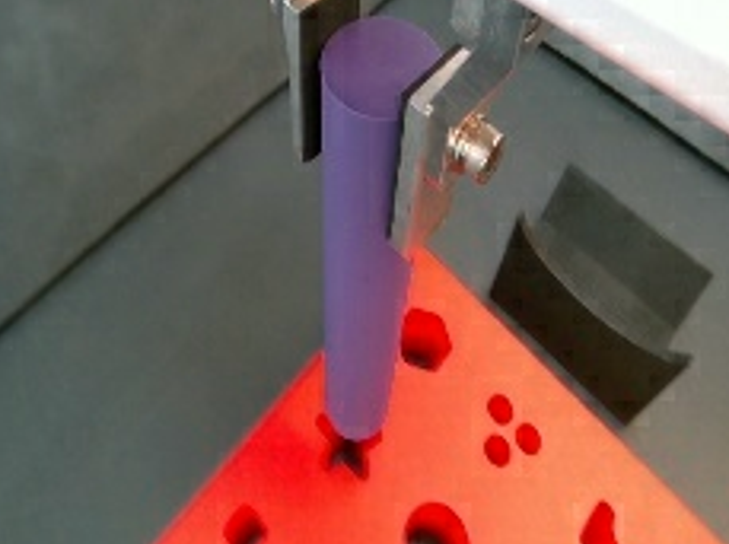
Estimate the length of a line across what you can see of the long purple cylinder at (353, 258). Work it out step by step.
Actual span ≈ 15.2 cm
Edge pixels: (332, 422), (385, 15)
Span in the image = √((385 − 332)² + (422 − 15)²) = 410 px
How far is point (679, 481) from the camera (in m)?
0.330
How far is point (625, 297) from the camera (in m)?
0.383
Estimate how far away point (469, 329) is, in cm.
31.9
